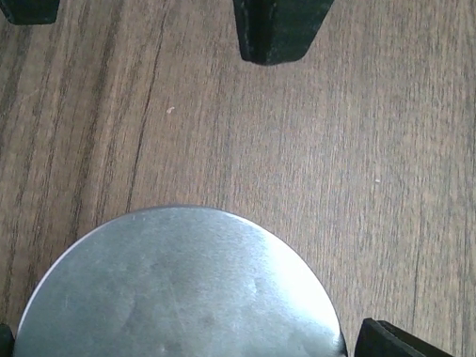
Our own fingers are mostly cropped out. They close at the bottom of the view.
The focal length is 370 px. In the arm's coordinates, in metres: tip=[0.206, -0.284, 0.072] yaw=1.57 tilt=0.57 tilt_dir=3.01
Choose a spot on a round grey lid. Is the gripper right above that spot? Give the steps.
Round grey lid: pixel (179, 319)
Where the gripper would land: (186, 345)
Offset right in the image ≈ -0.003 m
Offset up in the image ≈ 0.008 m
Image right, in the arm's axes = (cos(yaw), sin(yaw)) = (cos(1.57), sin(1.57)) = (0.001, 1.000)
Image up, in the arm's axes = (-sin(yaw), cos(yaw)) = (-1.000, 0.001)
Move = offset right × image right + offset up × image up = -0.003 × (0.001, 1.000) + 0.008 × (-1.000, 0.001) = (-0.008, -0.003) m
Target = tip + move = (0.206, -0.284) + (-0.008, -0.003) = (0.198, -0.287) m
Length of the move = √((-0.008)² + (-0.003)²) = 0.009 m
Lined up (within 0.02 m)? 0.009 < 0.02, so yes
